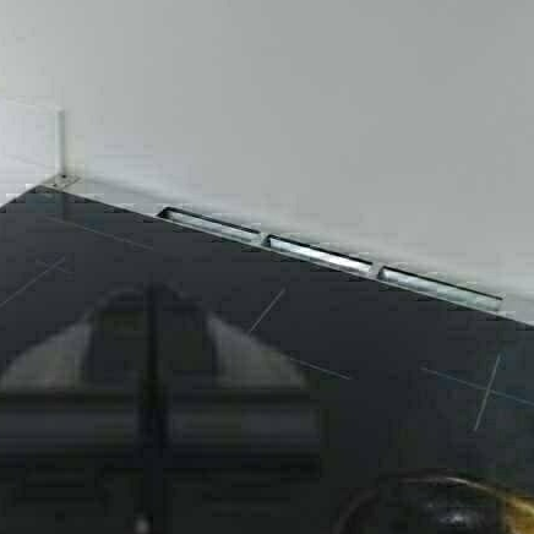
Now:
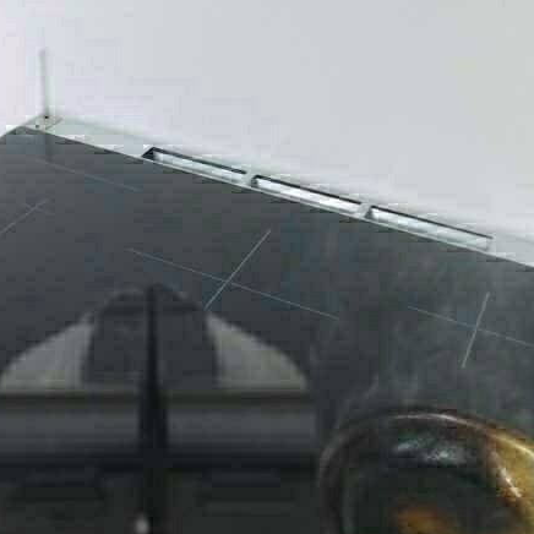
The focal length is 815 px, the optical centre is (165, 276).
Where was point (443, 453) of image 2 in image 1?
[458, 516]
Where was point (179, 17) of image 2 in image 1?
[193, 83]
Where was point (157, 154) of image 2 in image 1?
[171, 214]
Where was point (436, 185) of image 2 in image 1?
[445, 246]
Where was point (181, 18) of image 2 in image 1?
[195, 84]
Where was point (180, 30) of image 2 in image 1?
[194, 94]
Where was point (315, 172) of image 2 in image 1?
[326, 231]
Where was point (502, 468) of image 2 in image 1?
[516, 532]
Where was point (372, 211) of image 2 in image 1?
[383, 271]
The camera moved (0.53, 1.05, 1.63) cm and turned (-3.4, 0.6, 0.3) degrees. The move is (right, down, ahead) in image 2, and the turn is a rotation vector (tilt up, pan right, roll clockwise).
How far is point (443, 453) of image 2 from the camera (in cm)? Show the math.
Same point in image 1: (458, 516)
Lens distortion: small
Without the rotation = (458, 516) rotated by (3.4, -0.6, -0.3) degrees = (445, 462)
Disparity in y = 462 − 453 = 9 px, too small to triangulate
Depth by eye ≈ 58.8 cm
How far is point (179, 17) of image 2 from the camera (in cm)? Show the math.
Same point in image 1: (193, 83)
Lens distortion: small
Without the rotation = (193, 83) rotated by (3.4, -0.6, -0.3) degrees = (184, 31)
Disparity in y = 31 − 17 = 14 px
Pixels from centre = 31 − 276 = -245 px
Depth = (focal length × move down − pixels from centre × move ahead) ÷ disparity = (815 × 1.05 − (-245) × 1.63) ÷ 14 = (855.75 − (-399.35)) ÷ 14 = 1255.1 ÷ 14 = 89.6 cm
